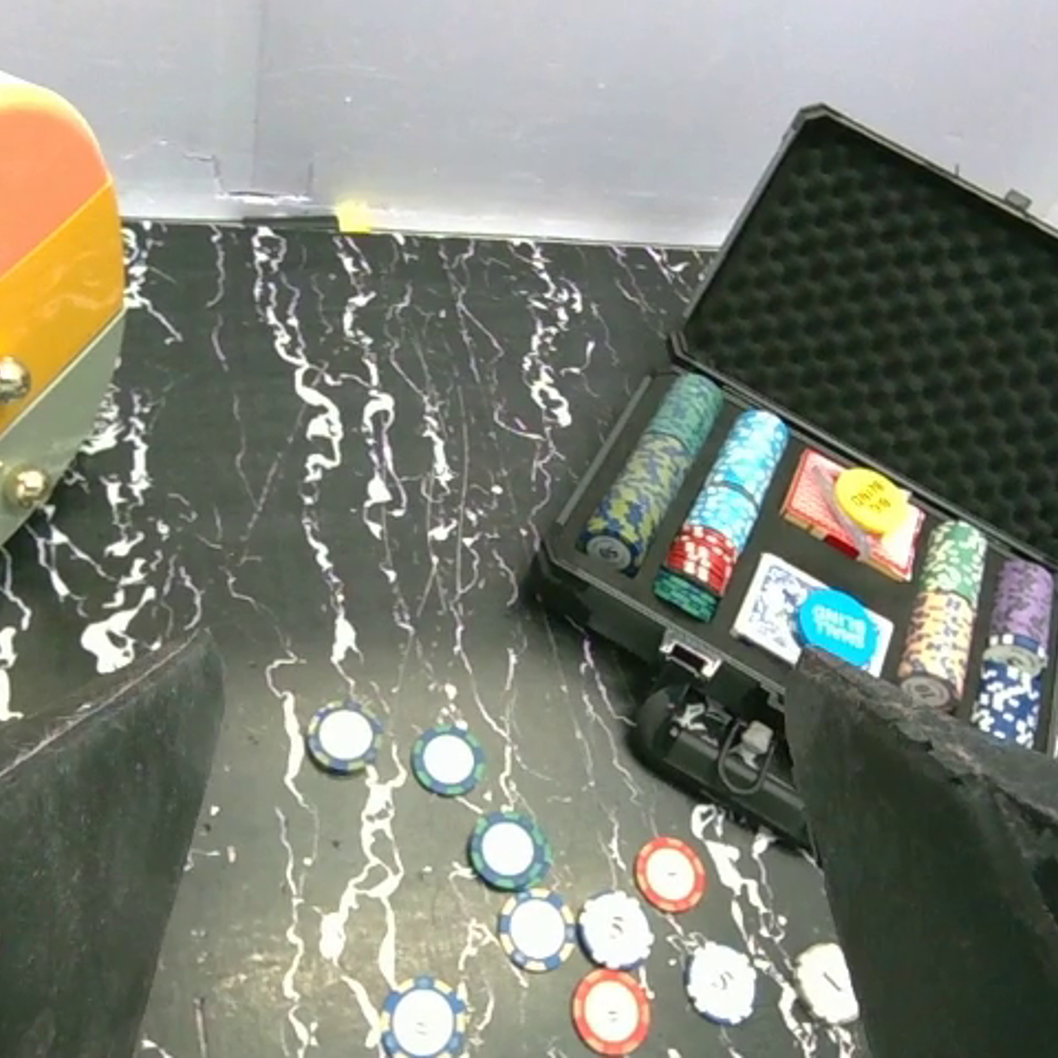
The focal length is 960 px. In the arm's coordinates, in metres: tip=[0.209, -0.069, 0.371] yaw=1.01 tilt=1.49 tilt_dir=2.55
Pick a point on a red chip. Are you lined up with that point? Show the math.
Red chip: at (609, 997)
Where the gripper would land if lowered straight down: (284, 1011)
Error right in the image ≈ 0.157 m
Error up in the image ≈ 0.013 m
Image right, in the arm's axes = (cos(yaw), sin(yaw)) = (cos(1.01), sin(1.01)) = (0.532, 0.847)
Image up, in the arm's axes = (-sin(yaw), cos(yaw)) = (-0.847, 0.532)
Move = error right × image right + error up × image up = 0.157 × (0.532, 0.847) + 0.013 × (-0.847, 0.532) = (0.073, 0.140) m
New position = tip + move = (0.209, -0.069) + (0.073, 0.140) = (0.282, 0.071) m
Distance to move = √(0.073² + 0.140²) = 0.158 m
Lined up (within 0.02 m)? 0.158 ≥ 0.02, so no
